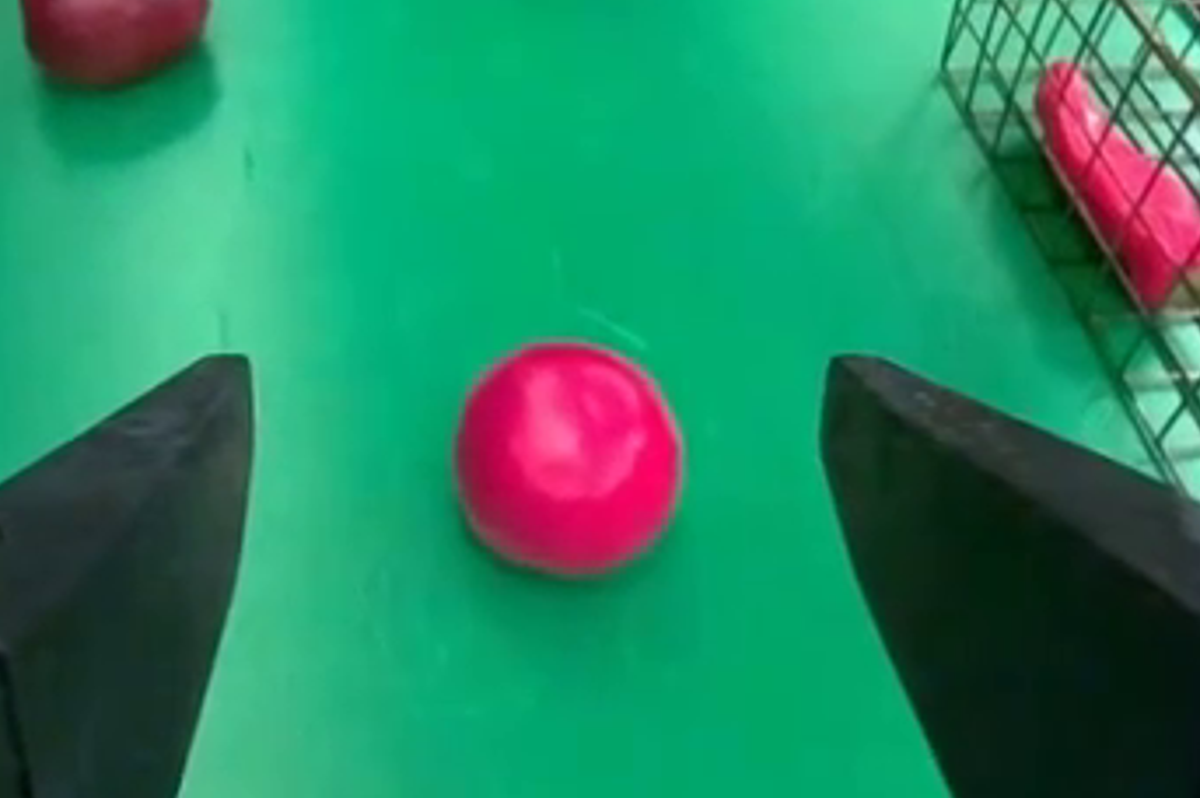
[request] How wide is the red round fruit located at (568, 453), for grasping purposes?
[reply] 6.6 centimetres.
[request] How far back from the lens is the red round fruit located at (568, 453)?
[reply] 32.6 centimetres.
